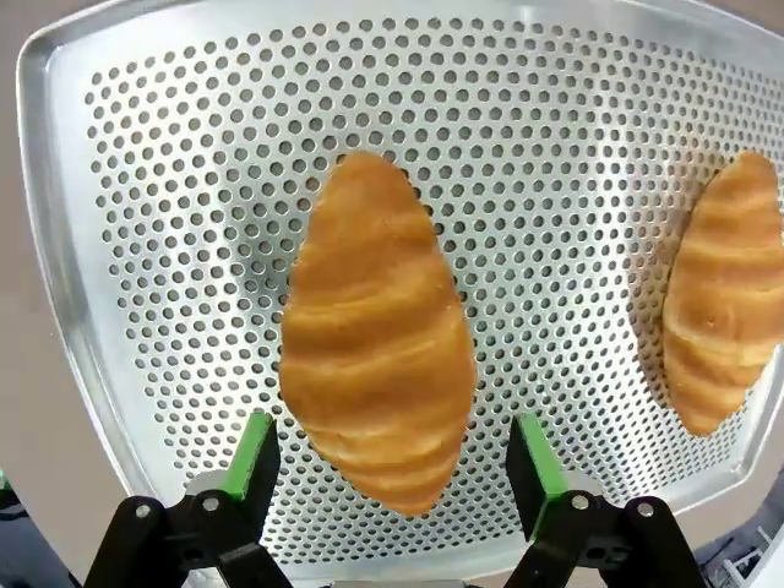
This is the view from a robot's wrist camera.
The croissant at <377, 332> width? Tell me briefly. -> Width-wise, the croissant at <377, 332> comes in at 0.063m.
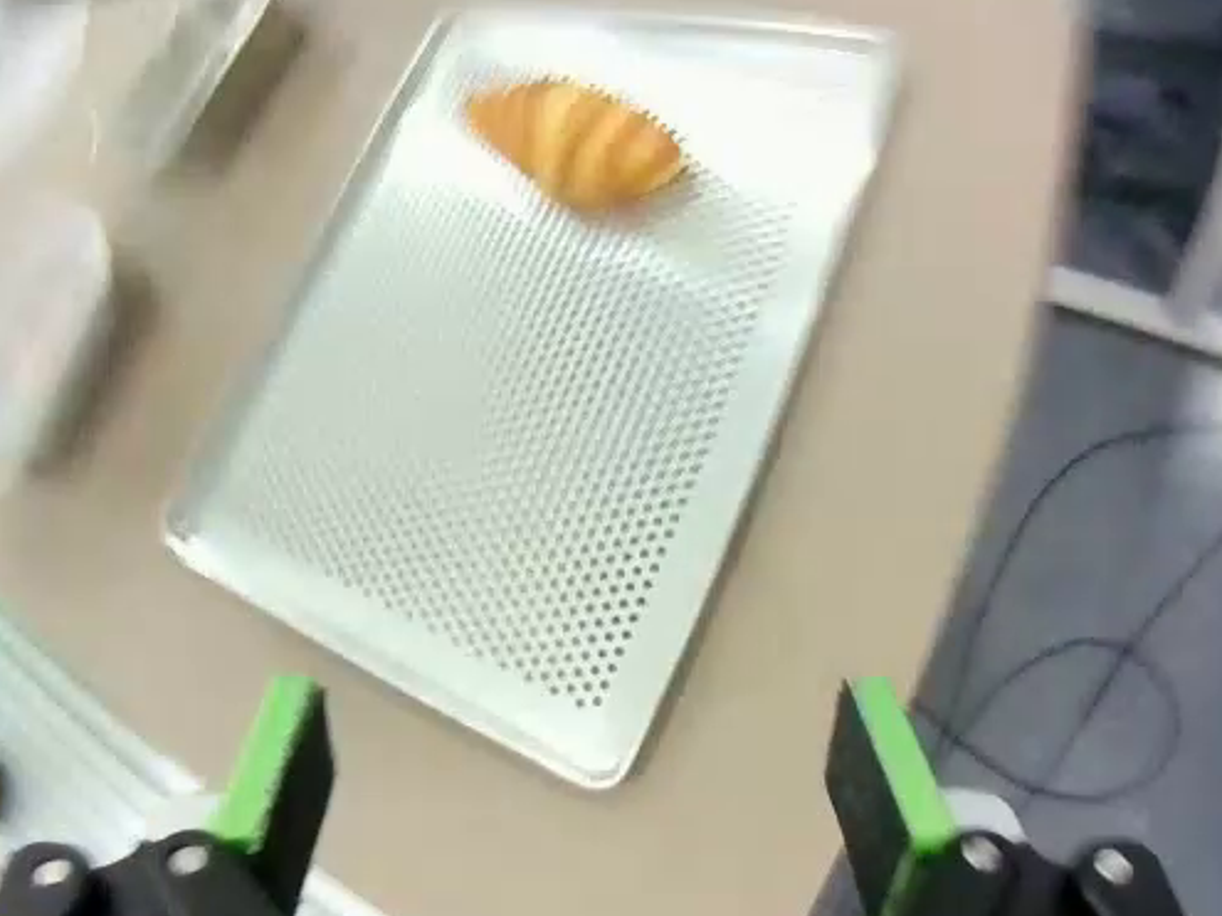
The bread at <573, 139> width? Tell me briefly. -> Width-wise, the bread at <573, 139> comes in at 0.063m.
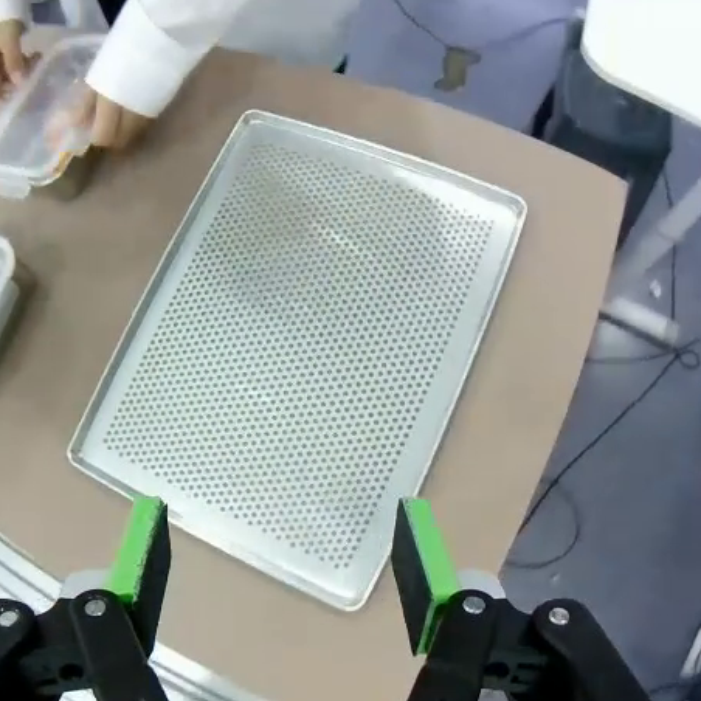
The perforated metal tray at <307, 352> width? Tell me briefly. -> Width-wise, the perforated metal tray at <307, 352> comes in at 0.310m.
